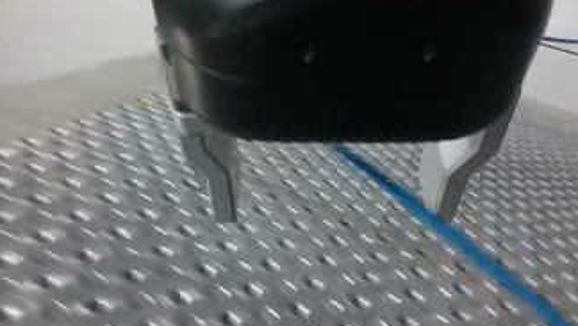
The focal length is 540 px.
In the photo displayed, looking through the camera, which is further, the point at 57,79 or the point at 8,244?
the point at 57,79

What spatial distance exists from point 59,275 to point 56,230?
0.028 meters

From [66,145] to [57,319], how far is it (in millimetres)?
132

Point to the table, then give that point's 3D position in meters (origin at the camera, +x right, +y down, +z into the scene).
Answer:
[86, 291], at (-0.071, 0.045, 0.189)

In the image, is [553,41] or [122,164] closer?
[122,164]

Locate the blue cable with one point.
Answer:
[489,264]

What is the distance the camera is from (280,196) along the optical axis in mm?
287

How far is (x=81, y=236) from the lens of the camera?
0.218 meters

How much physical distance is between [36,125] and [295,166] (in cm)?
14.5

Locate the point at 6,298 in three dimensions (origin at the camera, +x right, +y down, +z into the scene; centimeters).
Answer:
(-9.2, 4.4, 17.7)

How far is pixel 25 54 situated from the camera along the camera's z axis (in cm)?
151.8

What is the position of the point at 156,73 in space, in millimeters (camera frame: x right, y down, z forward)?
(-104, -69, 427)

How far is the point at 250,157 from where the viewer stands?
32.3 cm

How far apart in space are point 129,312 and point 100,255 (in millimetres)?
34

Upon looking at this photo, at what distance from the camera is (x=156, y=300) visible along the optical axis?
0.193 meters

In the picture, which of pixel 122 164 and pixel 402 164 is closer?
pixel 122 164

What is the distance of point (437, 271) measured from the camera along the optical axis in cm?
25.3

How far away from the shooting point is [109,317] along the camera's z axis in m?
0.180

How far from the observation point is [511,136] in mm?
501
